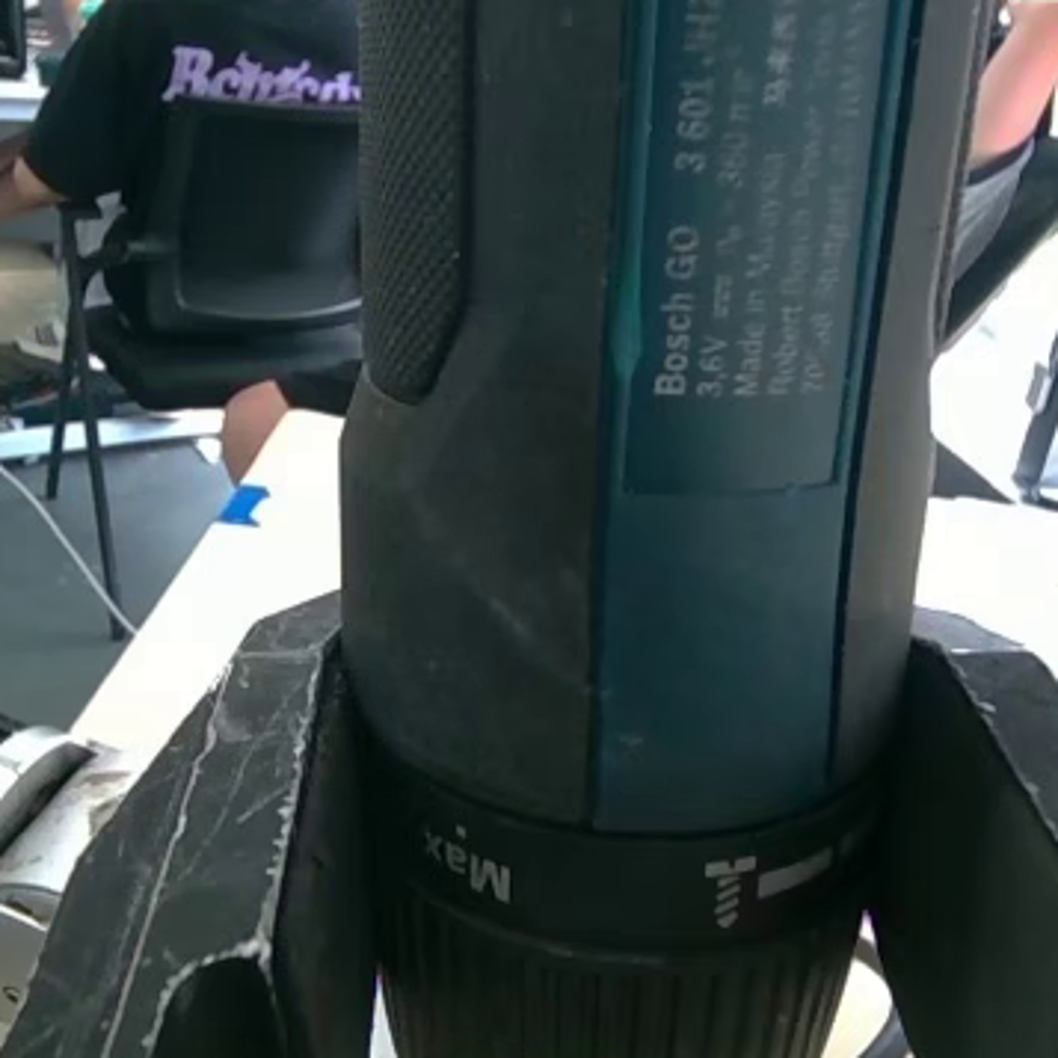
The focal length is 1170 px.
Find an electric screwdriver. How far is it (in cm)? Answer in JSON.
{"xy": [665, 122], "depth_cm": 5.7}
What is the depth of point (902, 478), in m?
0.067
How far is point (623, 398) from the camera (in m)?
0.061
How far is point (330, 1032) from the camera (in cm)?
6.3
